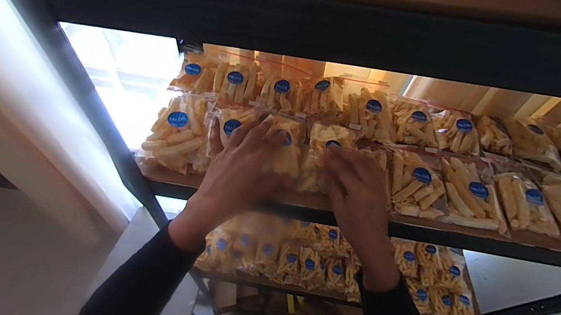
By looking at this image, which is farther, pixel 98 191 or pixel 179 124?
pixel 98 191

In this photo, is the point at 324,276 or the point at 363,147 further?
the point at 324,276

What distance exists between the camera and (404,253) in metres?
0.792

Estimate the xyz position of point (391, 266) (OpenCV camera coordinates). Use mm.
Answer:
(152, 149, 371)

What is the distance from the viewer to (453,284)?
30.37 inches

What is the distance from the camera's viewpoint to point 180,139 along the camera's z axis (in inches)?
16.14

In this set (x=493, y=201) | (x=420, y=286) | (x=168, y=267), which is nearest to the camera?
(x=168, y=267)

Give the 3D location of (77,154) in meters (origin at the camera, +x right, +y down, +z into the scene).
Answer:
(-0.749, -0.012, 0.997)

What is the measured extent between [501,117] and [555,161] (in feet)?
0.407

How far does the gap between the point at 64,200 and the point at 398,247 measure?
4.529 ft

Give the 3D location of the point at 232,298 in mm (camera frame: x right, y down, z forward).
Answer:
(-187, 550, 1051)

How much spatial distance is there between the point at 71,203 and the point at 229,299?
840 millimetres

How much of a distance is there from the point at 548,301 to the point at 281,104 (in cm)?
77.8

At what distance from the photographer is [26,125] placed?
87.2 cm

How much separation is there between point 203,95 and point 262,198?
21.0cm

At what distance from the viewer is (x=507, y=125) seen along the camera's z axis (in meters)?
0.546

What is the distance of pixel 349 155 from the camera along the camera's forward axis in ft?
1.262

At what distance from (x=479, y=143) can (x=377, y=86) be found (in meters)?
0.216

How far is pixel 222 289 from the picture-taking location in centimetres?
106.4

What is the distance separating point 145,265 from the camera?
37.1 centimetres

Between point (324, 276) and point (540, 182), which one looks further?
point (324, 276)

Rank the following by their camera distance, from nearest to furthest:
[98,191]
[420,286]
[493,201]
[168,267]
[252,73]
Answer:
[168,267] < [493,201] < [252,73] < [420,286] < [98,191]

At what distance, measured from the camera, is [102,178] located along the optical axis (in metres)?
1.094
